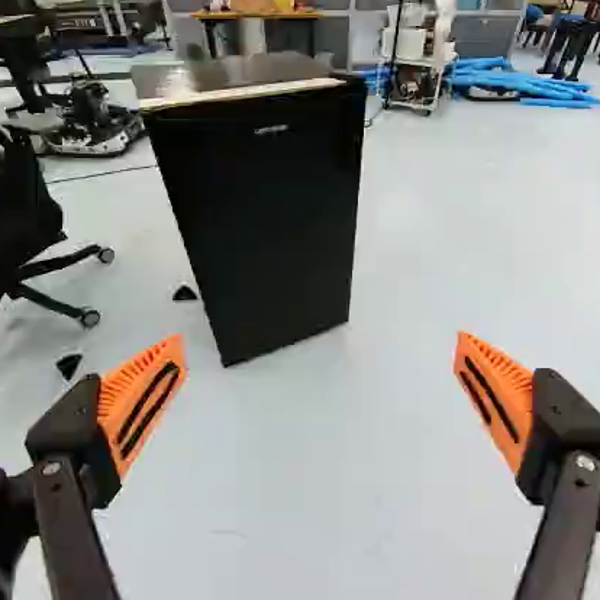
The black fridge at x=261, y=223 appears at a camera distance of 81.9 cm.
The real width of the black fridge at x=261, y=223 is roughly 43.7 cm.
